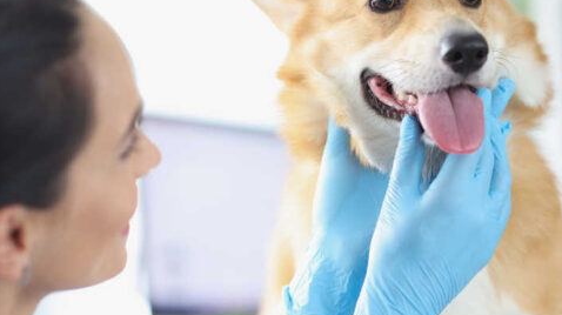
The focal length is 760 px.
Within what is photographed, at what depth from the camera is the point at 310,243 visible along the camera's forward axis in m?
0.97

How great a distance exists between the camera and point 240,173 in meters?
2.15

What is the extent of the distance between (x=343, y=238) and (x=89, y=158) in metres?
0.40

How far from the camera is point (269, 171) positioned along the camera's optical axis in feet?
7.34

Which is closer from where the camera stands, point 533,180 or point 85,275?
point 85,275

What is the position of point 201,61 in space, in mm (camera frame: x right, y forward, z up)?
(-290, 2752, 349)

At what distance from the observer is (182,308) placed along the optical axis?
1.98 meters

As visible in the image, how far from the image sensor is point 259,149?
87.5 inches

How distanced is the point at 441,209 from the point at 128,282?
5.13ft

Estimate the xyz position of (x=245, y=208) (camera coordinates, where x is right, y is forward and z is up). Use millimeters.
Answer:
(-102, 2150, -145)

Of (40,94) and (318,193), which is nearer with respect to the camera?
(40,94)

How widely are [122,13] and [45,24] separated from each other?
1968mm

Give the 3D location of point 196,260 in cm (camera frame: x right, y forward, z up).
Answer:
(-23, 203, -28)

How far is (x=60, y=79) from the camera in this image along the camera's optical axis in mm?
609

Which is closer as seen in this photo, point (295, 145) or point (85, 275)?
point (85, 275)

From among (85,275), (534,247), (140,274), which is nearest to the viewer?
(85,275)

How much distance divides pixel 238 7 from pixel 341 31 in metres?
1.86

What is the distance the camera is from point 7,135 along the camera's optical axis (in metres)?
0.58

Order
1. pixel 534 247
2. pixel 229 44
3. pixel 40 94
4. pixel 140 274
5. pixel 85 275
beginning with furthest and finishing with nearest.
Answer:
pixel 229 44
pixel 140 274
pixel 534 247
pixel 85 275
pixel 40 94

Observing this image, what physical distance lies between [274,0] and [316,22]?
0.29 feet

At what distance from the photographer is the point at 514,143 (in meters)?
1.04

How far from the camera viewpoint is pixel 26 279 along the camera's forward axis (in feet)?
2.23

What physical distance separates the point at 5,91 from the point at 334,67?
563 millimetres
